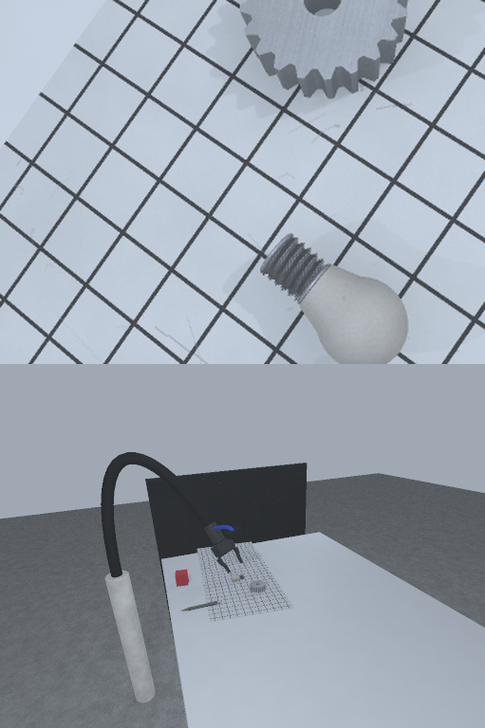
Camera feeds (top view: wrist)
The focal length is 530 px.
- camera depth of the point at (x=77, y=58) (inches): 8
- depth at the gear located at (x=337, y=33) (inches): 7
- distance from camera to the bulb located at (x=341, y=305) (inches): 6
